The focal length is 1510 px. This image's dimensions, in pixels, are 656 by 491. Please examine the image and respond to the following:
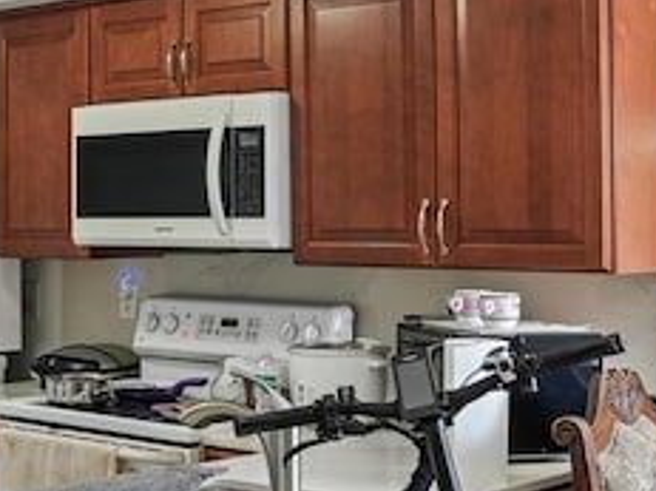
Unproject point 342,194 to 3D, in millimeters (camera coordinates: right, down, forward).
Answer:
(33, -128, 3872)

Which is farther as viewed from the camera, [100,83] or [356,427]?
[100,83]

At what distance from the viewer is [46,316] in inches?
202

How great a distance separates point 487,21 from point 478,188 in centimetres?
38

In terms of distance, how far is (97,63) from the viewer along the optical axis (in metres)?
4.42

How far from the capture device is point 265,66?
4.01m

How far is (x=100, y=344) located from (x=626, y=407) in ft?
7.15

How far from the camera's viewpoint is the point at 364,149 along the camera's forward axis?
382 cm

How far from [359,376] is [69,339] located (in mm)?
1884

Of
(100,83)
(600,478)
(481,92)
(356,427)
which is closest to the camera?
(356,427)

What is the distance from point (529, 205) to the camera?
3527 millimetres

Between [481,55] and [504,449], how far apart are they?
937mm

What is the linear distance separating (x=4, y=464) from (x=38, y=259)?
3.42 feet

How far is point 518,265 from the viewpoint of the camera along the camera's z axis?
3.55 meters

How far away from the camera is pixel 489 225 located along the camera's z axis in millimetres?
3600

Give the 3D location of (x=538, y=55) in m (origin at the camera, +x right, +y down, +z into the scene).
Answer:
(0.47, -0.42, 3.50)

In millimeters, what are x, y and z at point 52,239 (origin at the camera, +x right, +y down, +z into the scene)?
(-847, -19, 4613)

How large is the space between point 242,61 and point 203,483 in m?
1.45

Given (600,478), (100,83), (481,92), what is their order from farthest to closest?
(100,83), (481,92), (600,478)

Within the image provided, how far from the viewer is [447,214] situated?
367 cm

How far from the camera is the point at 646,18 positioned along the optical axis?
3535 mm

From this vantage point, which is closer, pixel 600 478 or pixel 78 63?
pixel 600 478
